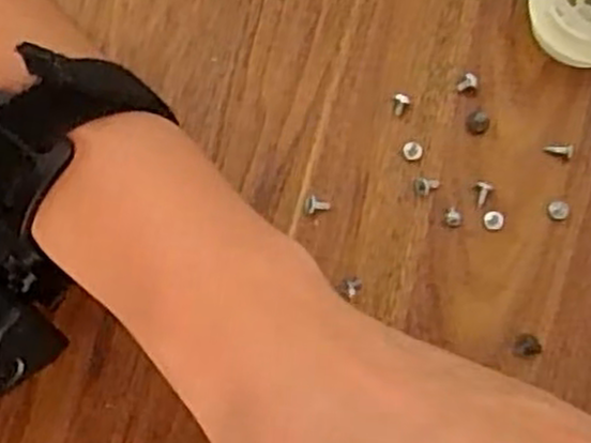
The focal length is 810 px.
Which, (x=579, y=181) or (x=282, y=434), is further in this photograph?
(x=579, y=181)

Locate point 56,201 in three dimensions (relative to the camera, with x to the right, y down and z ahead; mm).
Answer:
(-68, -6, 227)

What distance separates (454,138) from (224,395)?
155 mm

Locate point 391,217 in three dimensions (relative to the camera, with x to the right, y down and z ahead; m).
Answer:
(0.036, -0.001, 0.306)

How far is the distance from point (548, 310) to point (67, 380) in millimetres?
177

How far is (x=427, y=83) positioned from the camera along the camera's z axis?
318 mm

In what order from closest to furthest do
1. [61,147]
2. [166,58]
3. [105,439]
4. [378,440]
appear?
1. [378,440]
2. [61,147]
3. [105,439]
4. [166,58]

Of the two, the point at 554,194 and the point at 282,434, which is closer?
the point at 282,434

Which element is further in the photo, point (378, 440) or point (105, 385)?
point (105, 385)

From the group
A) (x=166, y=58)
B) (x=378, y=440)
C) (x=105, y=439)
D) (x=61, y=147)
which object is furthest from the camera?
(x=166, y=58)

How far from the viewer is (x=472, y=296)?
0.299 meters

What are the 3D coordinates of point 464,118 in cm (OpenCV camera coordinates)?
(6.6, -4.0, 31.5)

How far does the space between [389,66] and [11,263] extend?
0.162 m

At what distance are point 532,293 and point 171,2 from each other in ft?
0.600

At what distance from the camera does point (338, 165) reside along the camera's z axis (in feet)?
1.022

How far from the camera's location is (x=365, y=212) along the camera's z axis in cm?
30.7

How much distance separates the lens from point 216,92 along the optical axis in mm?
319

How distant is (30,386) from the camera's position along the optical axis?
0.964 ft

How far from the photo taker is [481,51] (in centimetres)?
32.2

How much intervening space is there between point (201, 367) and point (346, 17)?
17.4cm

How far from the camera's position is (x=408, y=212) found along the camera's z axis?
1.004 ft

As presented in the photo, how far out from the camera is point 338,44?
1.059 feet

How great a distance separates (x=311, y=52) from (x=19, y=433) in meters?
0.181
